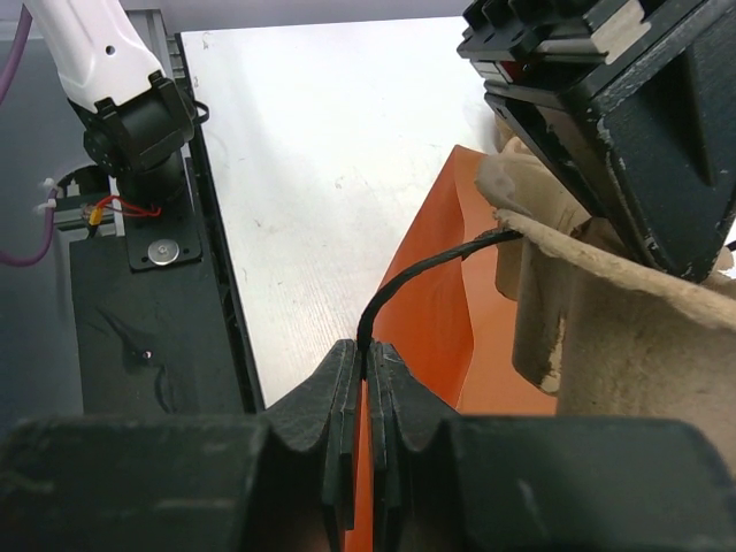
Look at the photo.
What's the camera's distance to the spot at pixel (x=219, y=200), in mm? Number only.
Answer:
503
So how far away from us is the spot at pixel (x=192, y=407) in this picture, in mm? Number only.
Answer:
404
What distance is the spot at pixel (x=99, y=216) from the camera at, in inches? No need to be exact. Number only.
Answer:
18
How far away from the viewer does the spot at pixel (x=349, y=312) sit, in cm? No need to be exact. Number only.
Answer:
47
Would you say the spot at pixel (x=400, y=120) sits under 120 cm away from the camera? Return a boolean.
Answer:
true
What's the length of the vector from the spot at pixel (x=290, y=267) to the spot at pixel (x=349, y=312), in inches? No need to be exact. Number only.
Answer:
3
